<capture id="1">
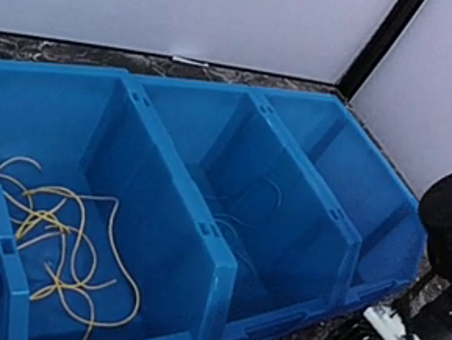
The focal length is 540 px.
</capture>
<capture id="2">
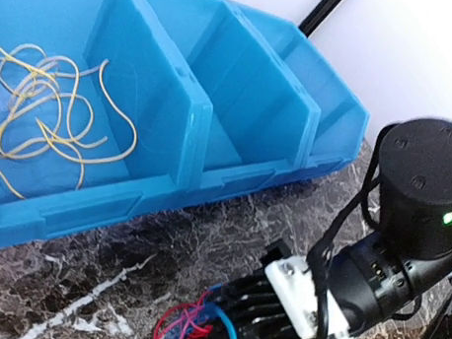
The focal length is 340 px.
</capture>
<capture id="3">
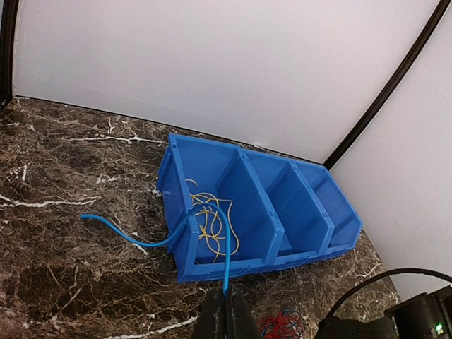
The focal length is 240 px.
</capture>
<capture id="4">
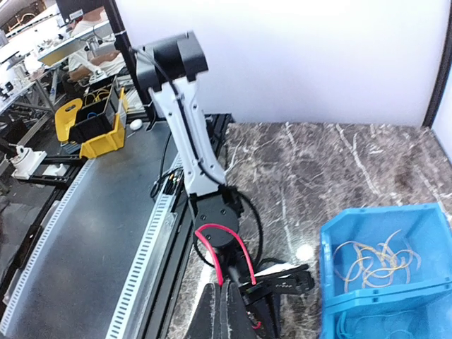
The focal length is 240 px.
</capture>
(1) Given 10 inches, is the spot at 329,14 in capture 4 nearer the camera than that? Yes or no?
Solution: no
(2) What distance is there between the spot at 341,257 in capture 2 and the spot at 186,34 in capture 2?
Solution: It comes to 13.3 inches.
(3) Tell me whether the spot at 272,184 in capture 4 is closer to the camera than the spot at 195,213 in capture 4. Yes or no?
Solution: no
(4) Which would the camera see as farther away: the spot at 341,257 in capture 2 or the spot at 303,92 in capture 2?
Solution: The more distant is the spot at 303,92 in capture 2.
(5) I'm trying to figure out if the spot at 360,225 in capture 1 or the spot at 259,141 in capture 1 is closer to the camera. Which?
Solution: Pretty sure it's the spot at 259,141 in capture 1.
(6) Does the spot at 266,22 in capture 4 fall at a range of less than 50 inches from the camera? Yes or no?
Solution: yes
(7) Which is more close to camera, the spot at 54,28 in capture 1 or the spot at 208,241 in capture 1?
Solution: The spot at 208,241 in capture 1, I think.
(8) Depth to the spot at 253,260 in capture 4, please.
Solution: Looks like 17.8 inches.
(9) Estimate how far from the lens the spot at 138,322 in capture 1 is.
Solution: 16.7 inches from the camera.
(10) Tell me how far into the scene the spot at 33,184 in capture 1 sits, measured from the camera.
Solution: Depth: 18.1 inches.
